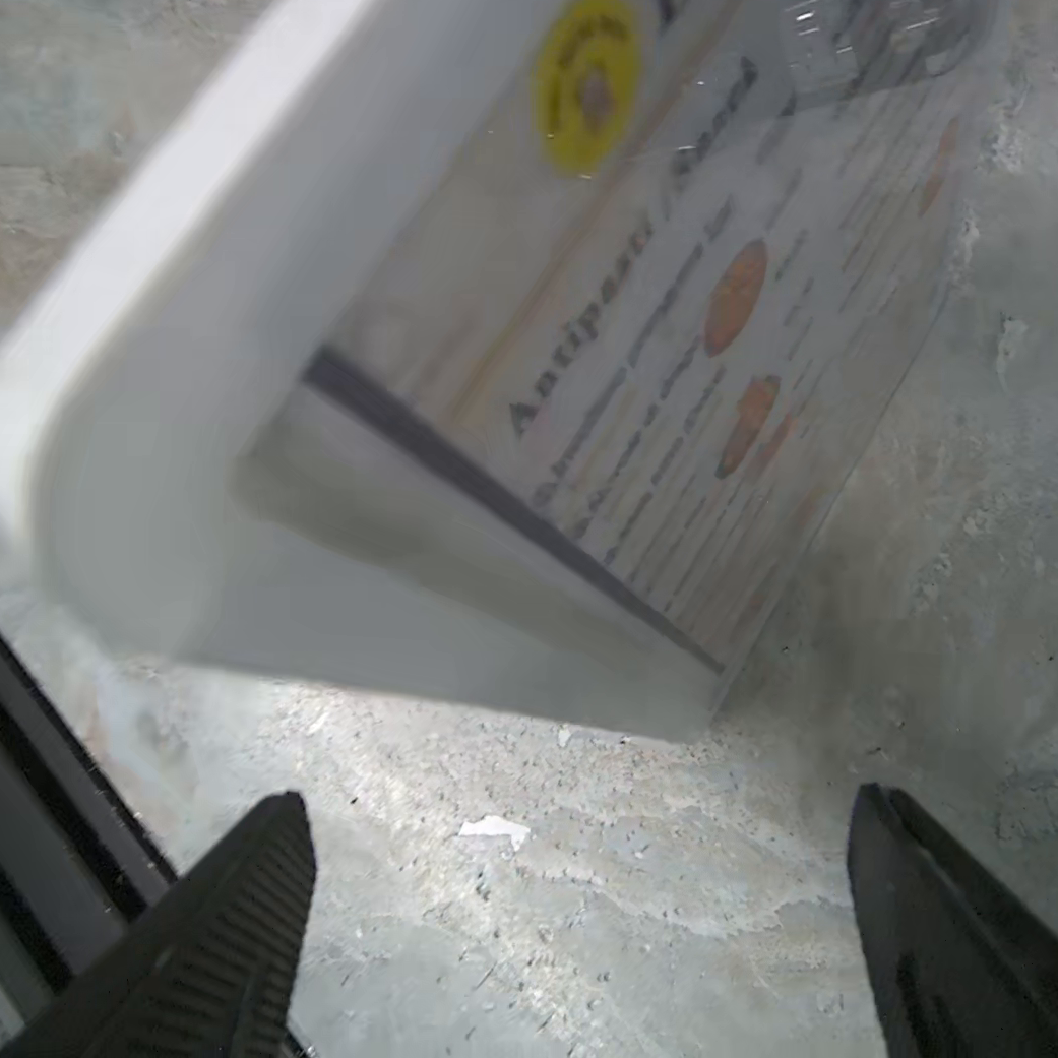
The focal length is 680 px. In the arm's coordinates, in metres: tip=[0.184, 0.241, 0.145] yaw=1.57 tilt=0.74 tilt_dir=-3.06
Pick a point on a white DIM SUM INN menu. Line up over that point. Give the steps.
White DIM SUM INN menu: at (647, 251)
Spot straight below the gripper: (602, 725)
Gap right in the image ≈ 0.011 m
Gap up in the image ≈ 0.071 m
Image right, in the arm's axes = (cos(yaw), sin(yaw)) = (cos(1.57), sin(1.57)) = (0.001, 1.000)
Image up, in the arm's axes = (-sin(yaw), cos(yaw)) = (-1.000, 0.001)
Move = gap right × image right + gap up × image up = 0.011 × (0.001, 1.000) + 0.071 × (-1.000, 0.001) = (-0.071, 0.011) m
Goal = tip + move = (0.184, 0.241) + (-0.071, 0.011) = (0.113, 0.252) m
Distance to move = √((-0.071)² + 0.011²) = 0.072 m
Lined up already (within 0.02 m)? 0.072 ≥ 0.02, so no
